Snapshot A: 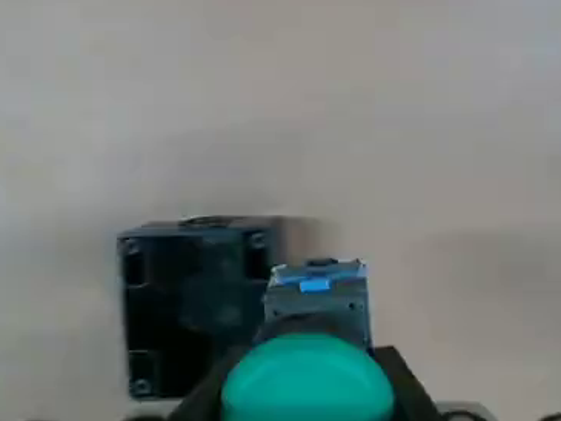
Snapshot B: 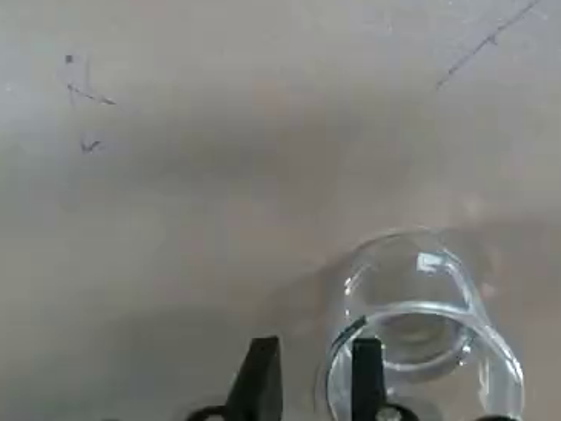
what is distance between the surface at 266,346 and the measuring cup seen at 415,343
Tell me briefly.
Best guess: 7.4 cm.
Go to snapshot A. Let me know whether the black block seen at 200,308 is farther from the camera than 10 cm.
yes
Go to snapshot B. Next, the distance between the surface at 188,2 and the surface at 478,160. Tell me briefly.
Best guess: 10.3 cm.
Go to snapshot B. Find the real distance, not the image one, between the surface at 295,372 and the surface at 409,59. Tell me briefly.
Best guess: 11.3 cm.
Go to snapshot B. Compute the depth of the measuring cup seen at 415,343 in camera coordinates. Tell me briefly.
About 20.2 cm from the camera.
